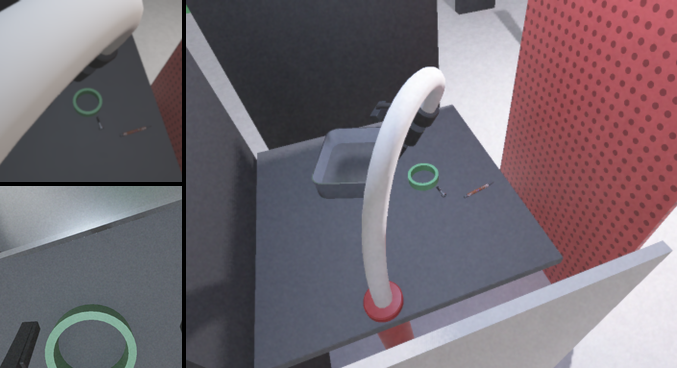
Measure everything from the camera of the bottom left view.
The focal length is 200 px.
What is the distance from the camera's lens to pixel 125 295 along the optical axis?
21.3 centimetres

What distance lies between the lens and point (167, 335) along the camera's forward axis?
218 millimetres

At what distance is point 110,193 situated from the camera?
0.640 feet

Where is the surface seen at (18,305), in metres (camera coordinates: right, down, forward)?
(-0.076, 0.031, 0.221)

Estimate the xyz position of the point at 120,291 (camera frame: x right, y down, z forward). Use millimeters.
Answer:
(32, 16, 213)

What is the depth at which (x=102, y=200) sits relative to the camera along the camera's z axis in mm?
196

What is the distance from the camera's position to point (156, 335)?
0.718 ft

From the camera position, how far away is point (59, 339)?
0.739 ft

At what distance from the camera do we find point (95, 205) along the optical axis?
7.78 inches

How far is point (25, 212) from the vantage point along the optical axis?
0.664 feet

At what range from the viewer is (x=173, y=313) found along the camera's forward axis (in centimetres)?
21.4
